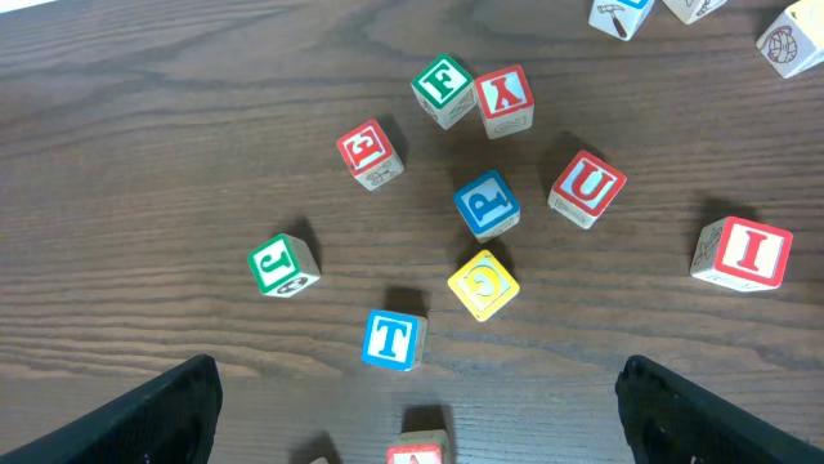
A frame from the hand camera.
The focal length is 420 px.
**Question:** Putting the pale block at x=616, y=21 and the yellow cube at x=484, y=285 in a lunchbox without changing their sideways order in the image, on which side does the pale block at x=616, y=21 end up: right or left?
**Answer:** right

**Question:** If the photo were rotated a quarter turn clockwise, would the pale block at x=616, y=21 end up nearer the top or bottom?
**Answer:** bottom

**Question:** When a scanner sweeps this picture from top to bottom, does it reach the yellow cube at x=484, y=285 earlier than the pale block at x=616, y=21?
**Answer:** no

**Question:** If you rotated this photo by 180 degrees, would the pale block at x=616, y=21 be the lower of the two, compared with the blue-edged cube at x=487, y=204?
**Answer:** yes

